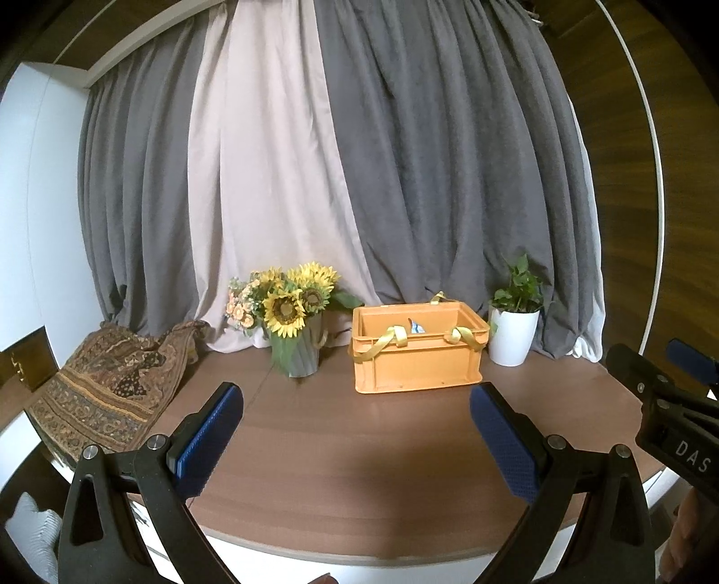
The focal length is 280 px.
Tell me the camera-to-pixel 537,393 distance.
49.9 cm

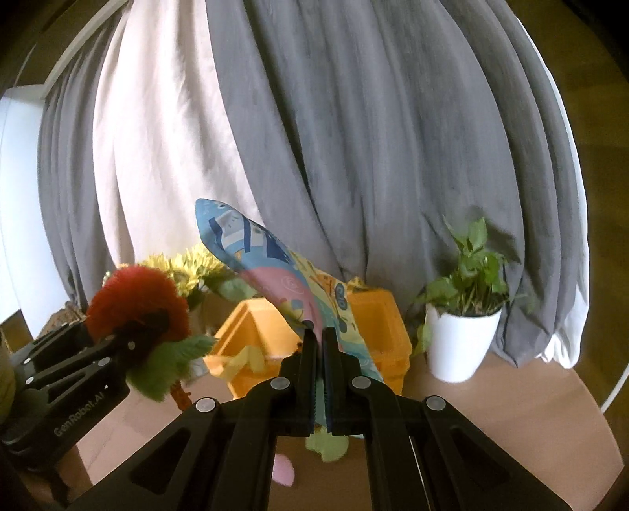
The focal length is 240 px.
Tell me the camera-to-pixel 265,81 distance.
32.4 cm

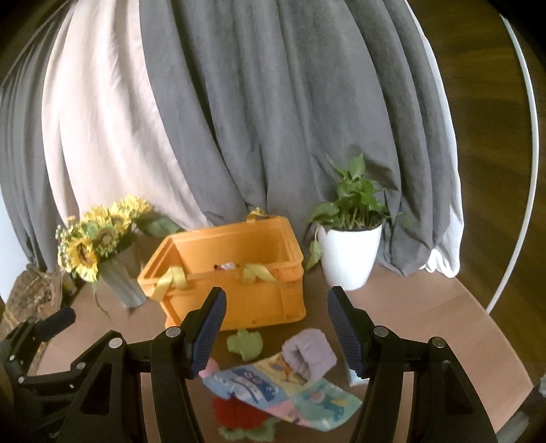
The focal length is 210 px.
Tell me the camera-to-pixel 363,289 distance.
42.6 cm

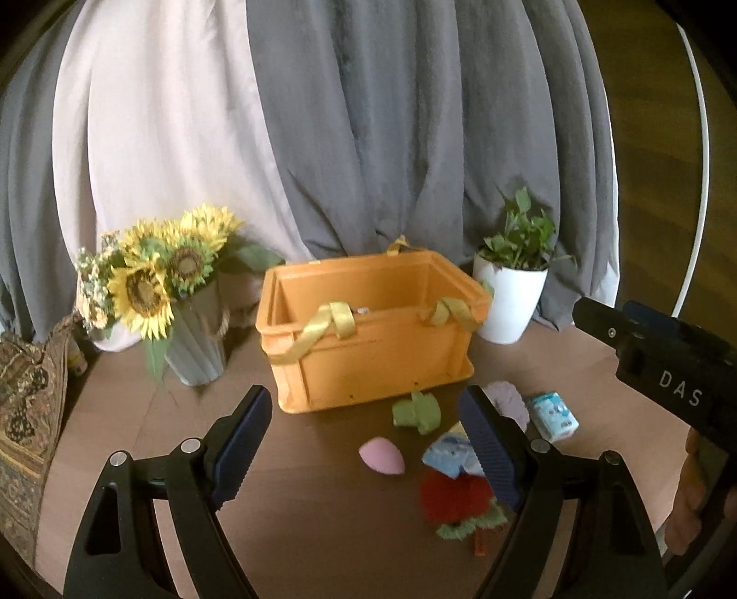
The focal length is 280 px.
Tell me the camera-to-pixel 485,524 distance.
19.5 cm

